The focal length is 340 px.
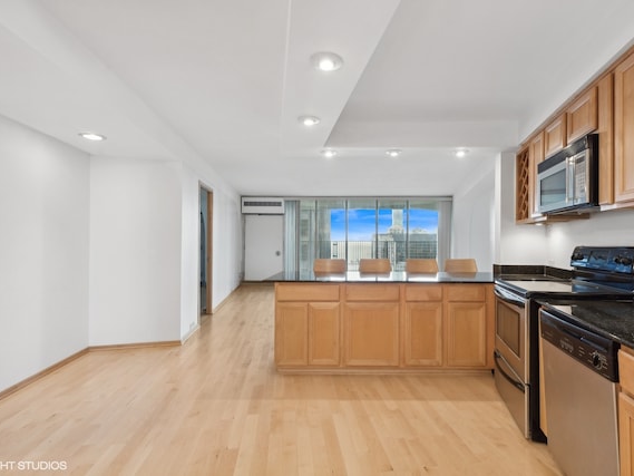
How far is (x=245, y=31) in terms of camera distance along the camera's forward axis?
1853 mm

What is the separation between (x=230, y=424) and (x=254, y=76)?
2.35 meters

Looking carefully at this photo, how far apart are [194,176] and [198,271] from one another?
1305 mm

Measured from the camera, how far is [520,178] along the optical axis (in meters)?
3.32

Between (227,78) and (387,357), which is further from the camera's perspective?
(387,357)

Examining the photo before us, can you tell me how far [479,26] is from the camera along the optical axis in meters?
1.83

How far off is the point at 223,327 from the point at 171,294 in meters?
1.08

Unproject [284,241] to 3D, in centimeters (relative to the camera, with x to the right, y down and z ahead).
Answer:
(-78, 8, 845)

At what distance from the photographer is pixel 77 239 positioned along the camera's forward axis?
362 centimetres

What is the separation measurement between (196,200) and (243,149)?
3.26ft

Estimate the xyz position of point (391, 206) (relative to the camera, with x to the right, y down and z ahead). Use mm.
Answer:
(1819, -757, 8196)

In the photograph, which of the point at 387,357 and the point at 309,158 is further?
the point at 309,158

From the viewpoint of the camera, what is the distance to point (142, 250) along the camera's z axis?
12.8 feet

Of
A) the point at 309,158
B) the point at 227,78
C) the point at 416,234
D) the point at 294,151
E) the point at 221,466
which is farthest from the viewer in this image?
the point at 416,234

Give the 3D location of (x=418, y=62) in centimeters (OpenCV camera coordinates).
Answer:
(68, -116, 224)

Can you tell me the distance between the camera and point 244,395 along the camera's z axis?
275 centimetres

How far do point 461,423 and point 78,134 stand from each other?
3.82m

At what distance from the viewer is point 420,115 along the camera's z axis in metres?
3.20

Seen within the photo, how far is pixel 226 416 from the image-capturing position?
7.94 ft

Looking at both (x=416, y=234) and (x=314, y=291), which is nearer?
(x=314, y=291)

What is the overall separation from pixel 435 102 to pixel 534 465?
265 cm

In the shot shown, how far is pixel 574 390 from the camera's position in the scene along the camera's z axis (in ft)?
5.15

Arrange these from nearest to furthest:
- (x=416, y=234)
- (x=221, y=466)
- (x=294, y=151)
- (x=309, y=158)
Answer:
(x=221, y=466), (x=294, y=151), (x=309, y=158), (x=416, y=234)
